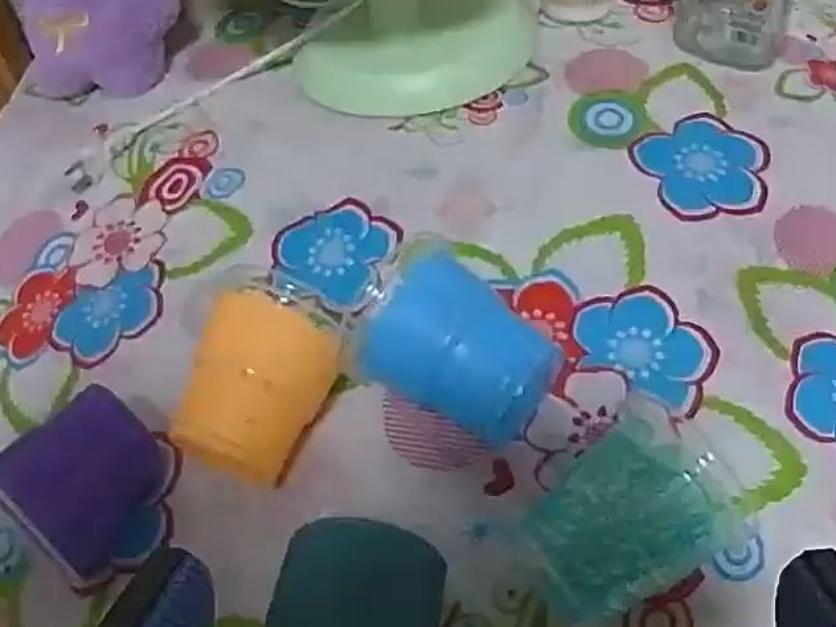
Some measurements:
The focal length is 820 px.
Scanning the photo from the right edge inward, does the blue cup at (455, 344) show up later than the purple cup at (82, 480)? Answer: no
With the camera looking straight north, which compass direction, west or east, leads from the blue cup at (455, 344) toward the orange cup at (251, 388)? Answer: west
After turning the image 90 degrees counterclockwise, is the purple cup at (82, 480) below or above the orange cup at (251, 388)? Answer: below
